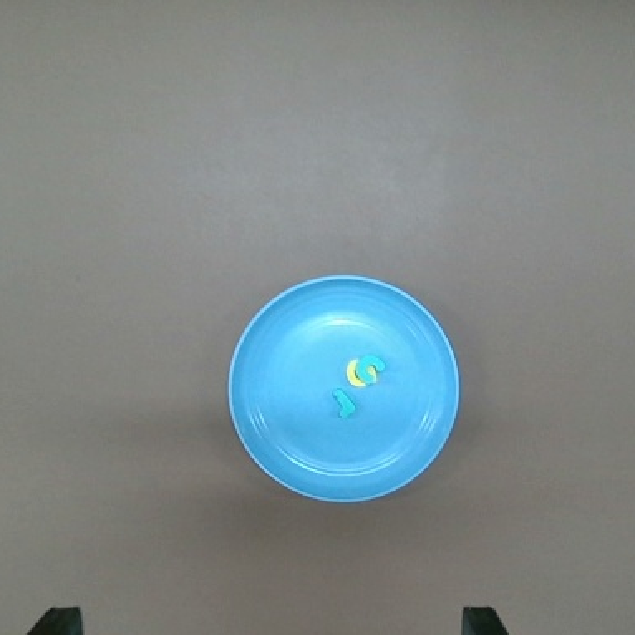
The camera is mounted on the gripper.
(1) how wide the blue plate at [345, 387] is? No need to be exact.
Solution: The real-world width of the blue plate at [345, 387] is close to 20 centimeters.
(2) Depth to the blue plate at [345, 387], please. No need to be exact.
Solution: In camera coordinates, the blue plate at [345, 387] has a depth of 57 centimeters.
